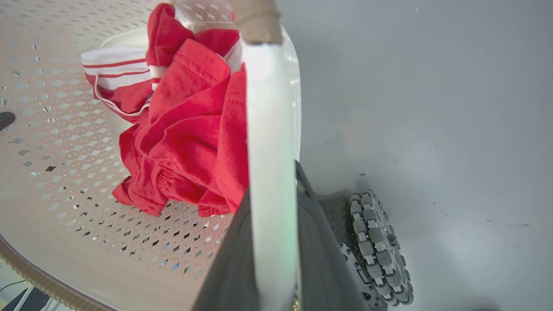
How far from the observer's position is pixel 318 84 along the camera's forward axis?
409 mm

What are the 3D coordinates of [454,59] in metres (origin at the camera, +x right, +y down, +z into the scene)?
(0.295, -0.153, 0.332)

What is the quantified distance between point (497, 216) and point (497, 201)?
0.123 feet

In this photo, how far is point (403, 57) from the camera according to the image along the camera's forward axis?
1.167ft

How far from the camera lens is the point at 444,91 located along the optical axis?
13.82 inches

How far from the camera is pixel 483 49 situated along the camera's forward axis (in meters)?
0.315

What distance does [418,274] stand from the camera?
49.7 cm

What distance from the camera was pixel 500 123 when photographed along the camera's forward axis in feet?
1.128

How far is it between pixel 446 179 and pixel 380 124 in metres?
0.171

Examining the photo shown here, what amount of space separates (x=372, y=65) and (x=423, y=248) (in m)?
0.418

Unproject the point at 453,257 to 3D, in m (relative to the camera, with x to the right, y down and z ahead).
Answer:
(0.406, 0.237, 0.456)

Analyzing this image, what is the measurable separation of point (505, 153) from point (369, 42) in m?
0.317

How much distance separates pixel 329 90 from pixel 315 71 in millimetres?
46

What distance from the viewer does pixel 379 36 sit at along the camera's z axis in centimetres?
35.7

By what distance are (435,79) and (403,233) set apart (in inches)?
13.03

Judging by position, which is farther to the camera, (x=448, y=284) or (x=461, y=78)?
(x=448, y=284)

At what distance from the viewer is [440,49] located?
1.095 ft

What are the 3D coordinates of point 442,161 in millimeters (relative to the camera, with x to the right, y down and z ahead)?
(320, 17, 392)

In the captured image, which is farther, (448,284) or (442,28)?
(448,284)

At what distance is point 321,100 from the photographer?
41.9cm

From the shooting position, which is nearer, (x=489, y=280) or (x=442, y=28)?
(x=442, y=28)
